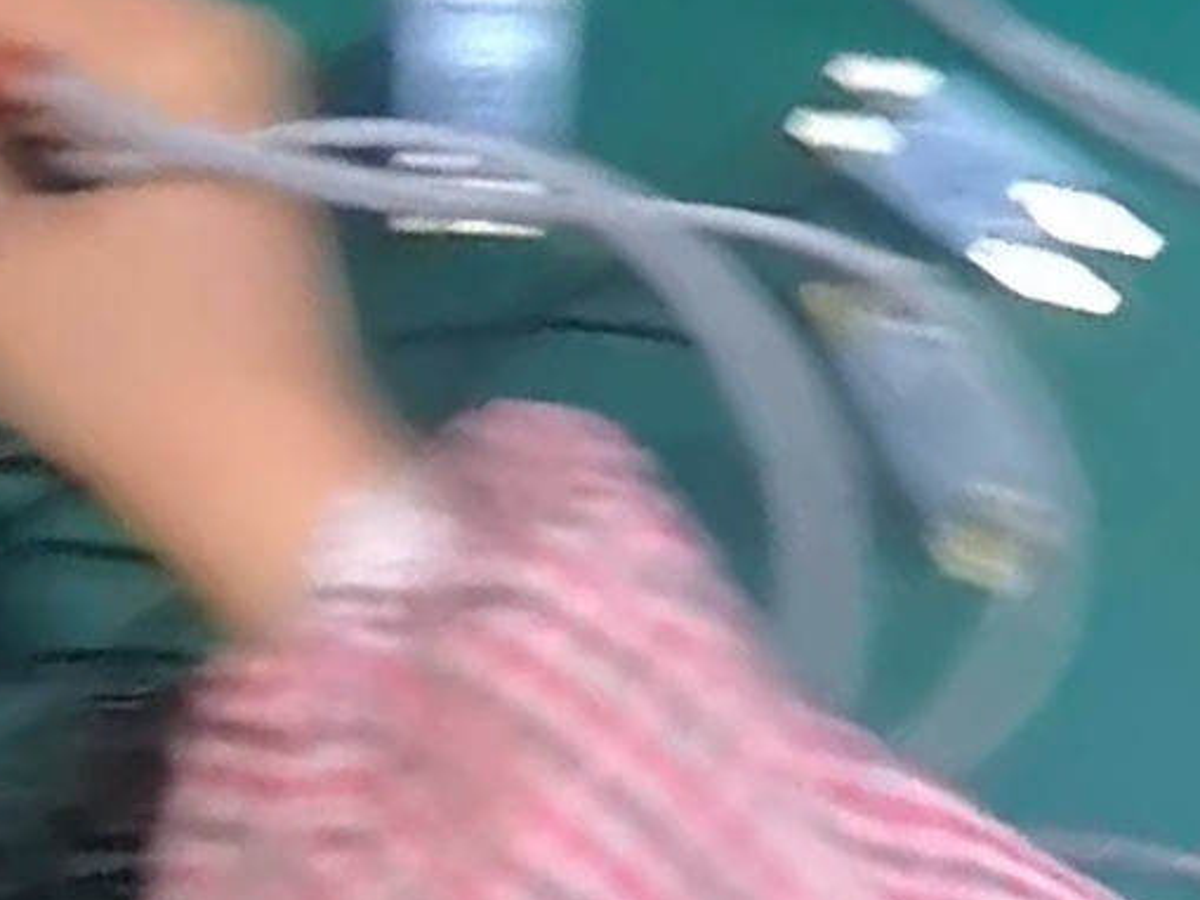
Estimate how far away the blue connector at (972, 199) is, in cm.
38.6
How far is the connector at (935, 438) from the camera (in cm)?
35.6
